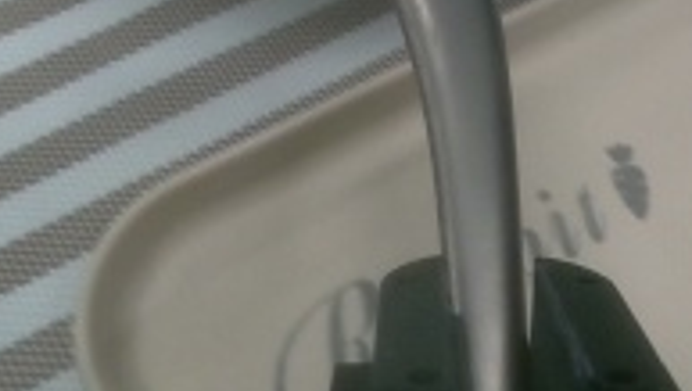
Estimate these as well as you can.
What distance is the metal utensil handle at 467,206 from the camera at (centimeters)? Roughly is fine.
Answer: 10 cm.
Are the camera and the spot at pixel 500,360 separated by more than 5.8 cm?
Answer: Yep.
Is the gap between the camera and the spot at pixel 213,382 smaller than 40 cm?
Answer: Yep.
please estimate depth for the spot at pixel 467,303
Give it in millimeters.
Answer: 95 mm.
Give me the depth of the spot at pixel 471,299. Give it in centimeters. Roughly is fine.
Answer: 9 cm.
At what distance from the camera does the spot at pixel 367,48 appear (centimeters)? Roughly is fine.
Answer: 21 cm.
